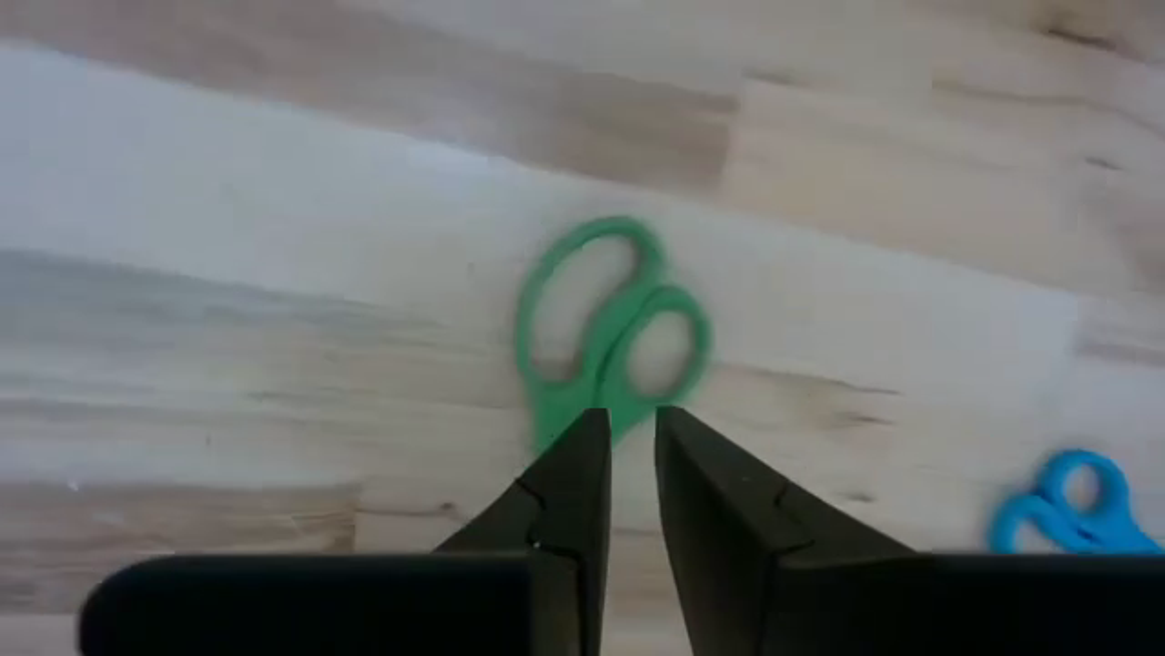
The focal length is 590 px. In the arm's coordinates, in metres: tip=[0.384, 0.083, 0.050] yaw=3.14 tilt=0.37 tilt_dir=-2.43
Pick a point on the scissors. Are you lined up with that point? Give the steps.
Scissors: at (601, 389)
Spot straight below the gripper: (568, 383)
Offset right in the picture: about 0.009 m
Offset up in the picture: about -0.002 m
Picture right, in the arm's axes = (cos(yaw), sin(yaw)) = (cos(3.14), sin(3.14)) = (-1.000, 0.002)
Picture up, in the arm's axes = (-sin(yaw), cos(yaw)) = (-0.002, -1.000)
Move = offset right * picture right + offset up * picture up = 0.009 * (-1.000, 0.002) + (-0.002) * (-0.002, -1.000) = (-0.009, 0.002) m
New position = tip + move = (0.384, 0.083) + (-0.009, 0.002) = (0.375, 0.085) m
Distance to move = sqrt((-0.009)^2 + 0.002^2) = 0.009 m
Lined up (within 0.02 m)? 0.009 < 0.02, so yes
